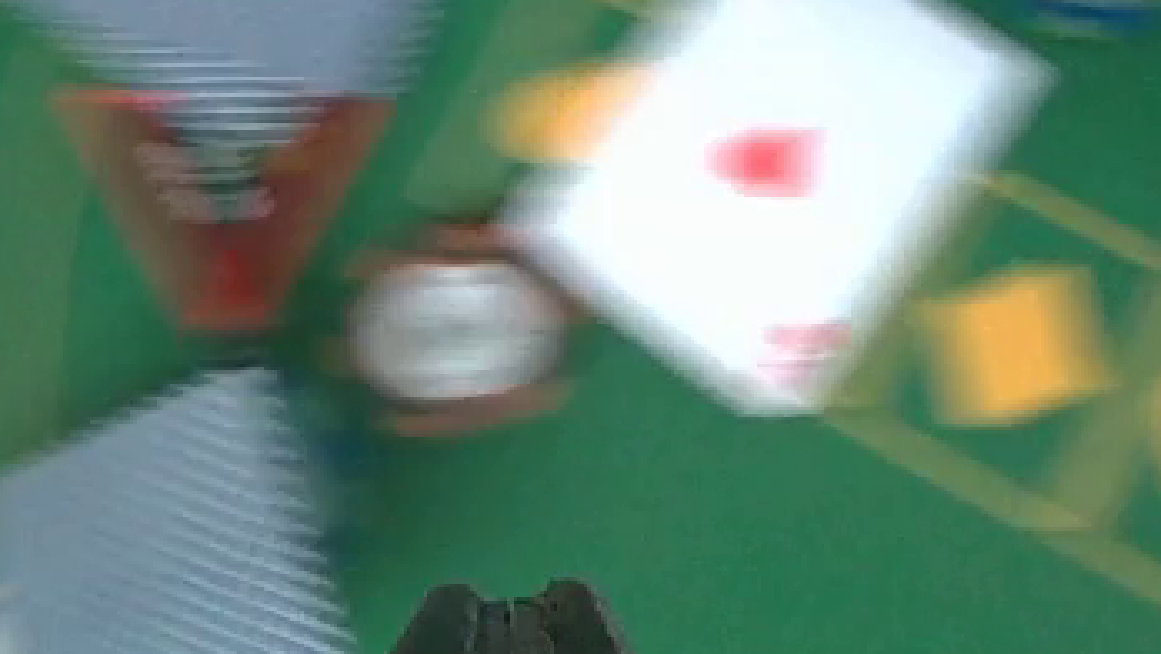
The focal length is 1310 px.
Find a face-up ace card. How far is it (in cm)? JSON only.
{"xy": [765, 195], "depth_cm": 26.3}
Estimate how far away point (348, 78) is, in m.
0.273
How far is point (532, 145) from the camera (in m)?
0.274
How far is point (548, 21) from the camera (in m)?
0.279
